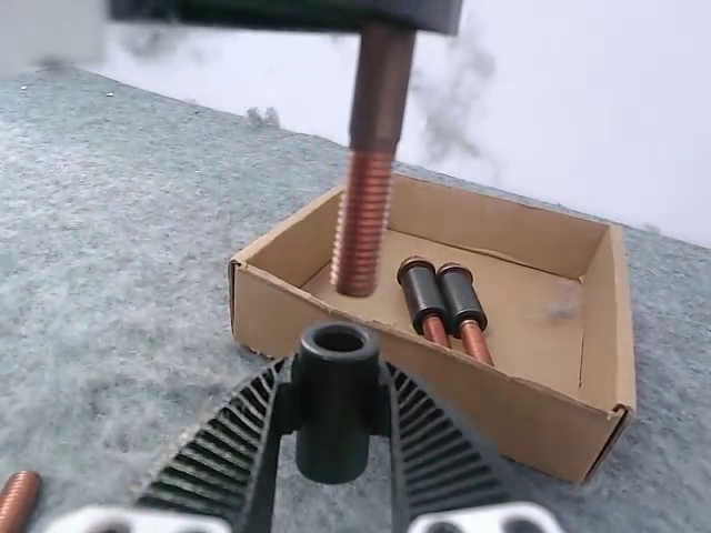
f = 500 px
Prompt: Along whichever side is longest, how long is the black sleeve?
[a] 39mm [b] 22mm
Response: a

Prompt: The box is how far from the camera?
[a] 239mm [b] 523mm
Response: a

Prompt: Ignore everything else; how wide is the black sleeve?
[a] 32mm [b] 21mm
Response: b

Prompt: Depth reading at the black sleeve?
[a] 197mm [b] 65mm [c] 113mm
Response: c

